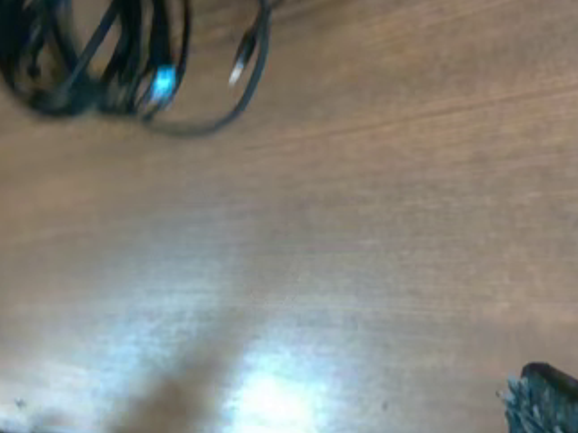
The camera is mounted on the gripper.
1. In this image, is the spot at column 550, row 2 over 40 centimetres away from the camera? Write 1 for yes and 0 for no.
0
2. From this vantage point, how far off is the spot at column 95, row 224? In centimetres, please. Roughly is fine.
46 centimetres.
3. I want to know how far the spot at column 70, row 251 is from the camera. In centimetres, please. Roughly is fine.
49 centimetres.
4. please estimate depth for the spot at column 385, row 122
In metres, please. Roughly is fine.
0.31 metres.
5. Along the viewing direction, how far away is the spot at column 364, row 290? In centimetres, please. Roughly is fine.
34 centimetres.
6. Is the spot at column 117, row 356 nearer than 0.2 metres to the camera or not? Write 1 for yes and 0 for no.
0
